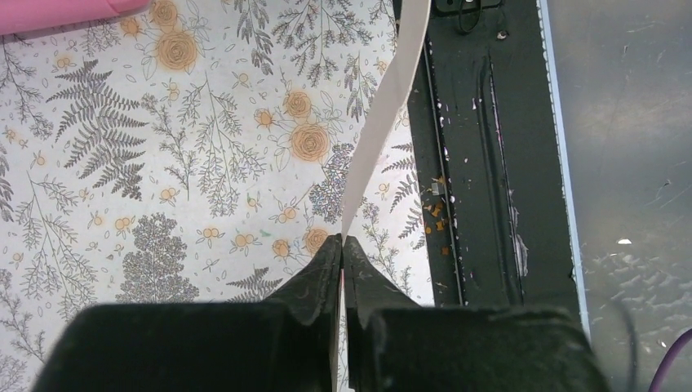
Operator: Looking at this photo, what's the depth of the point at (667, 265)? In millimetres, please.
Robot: approximately 373 millimetres
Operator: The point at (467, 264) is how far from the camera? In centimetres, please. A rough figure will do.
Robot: approximately 38 centimetres
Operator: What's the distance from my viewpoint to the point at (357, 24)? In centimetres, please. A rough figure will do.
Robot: approximately 37 centimetres
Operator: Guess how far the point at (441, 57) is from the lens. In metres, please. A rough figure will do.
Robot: approximately 0.37 metres
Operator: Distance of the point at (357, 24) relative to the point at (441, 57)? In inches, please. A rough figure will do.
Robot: approximately 4 inches
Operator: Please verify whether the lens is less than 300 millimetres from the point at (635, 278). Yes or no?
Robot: no
